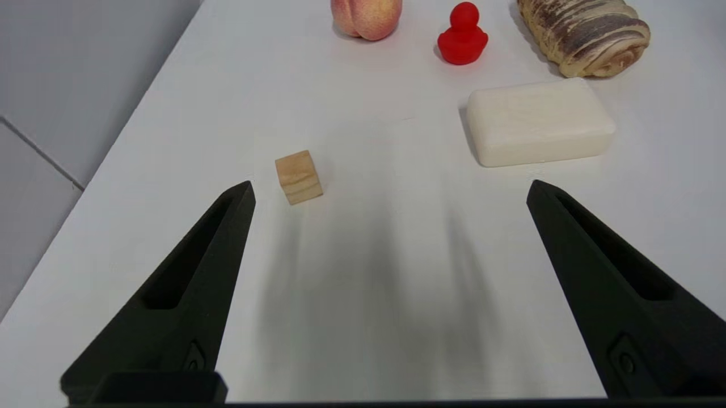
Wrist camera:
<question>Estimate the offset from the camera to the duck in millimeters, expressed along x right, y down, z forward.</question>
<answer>(86, -157, 328)</answer>
